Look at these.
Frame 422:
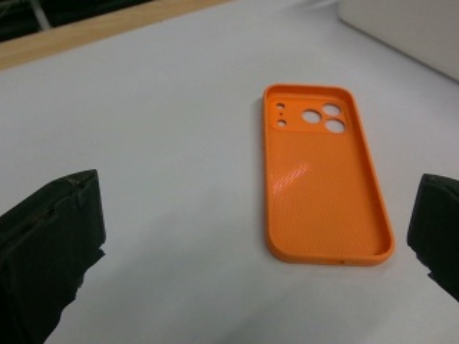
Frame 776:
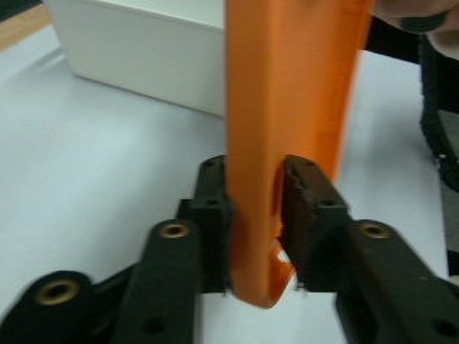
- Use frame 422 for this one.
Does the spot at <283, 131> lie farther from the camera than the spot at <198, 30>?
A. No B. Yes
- A
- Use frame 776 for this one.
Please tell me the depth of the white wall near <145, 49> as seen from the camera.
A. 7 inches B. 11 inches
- B
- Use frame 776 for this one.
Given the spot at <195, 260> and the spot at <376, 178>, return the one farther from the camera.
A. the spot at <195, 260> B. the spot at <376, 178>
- B
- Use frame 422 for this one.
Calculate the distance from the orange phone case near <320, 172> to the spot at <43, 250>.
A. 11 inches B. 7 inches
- B
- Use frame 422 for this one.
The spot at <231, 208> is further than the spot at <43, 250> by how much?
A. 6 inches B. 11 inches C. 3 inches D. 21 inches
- A
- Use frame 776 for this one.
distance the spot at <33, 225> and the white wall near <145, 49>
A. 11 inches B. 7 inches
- B
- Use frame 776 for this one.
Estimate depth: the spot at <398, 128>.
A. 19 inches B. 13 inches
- B
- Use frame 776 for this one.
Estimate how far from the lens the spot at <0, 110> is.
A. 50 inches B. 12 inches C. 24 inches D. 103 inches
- B
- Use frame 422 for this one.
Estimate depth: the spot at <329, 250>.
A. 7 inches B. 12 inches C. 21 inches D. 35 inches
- A
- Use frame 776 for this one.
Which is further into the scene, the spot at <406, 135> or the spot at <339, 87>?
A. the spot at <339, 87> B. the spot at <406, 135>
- B
